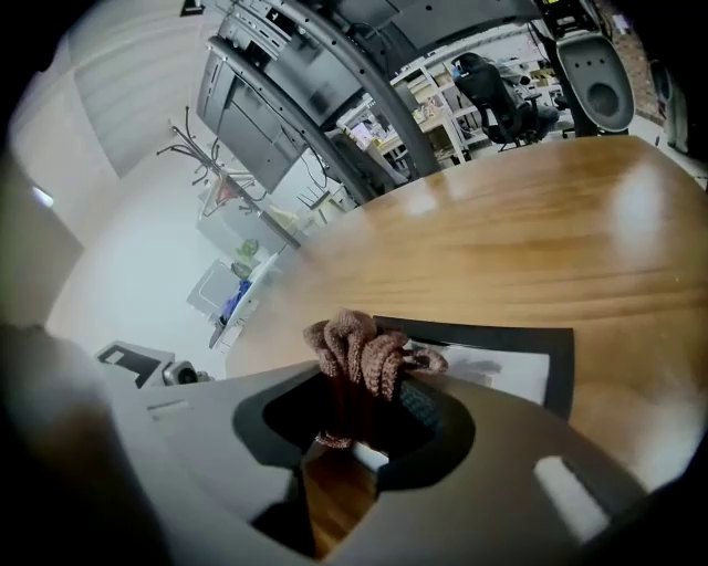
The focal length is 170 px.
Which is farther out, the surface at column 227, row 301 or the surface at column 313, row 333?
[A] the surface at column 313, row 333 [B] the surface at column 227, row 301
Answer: [B] the surface at column 227, row 301
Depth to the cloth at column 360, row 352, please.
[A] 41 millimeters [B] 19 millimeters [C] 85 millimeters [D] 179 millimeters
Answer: [C] 85 millimeters
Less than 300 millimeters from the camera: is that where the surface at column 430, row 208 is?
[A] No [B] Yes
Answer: [B] Yes
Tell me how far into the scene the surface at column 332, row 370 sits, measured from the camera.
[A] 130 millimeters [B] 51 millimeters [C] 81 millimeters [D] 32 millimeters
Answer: [C] 81 millimeters
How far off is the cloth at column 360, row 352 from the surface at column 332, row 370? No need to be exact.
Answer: 18 millimeters
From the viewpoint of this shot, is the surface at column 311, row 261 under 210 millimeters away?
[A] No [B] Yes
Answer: [A] No
